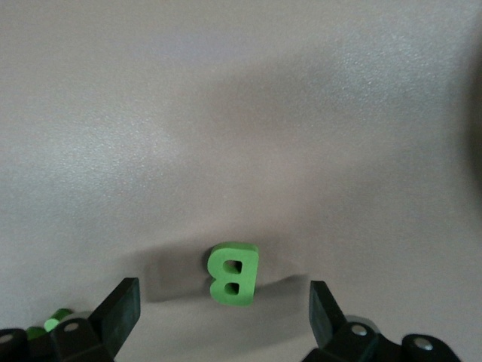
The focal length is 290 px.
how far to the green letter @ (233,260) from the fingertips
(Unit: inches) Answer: Around 1.0 inches
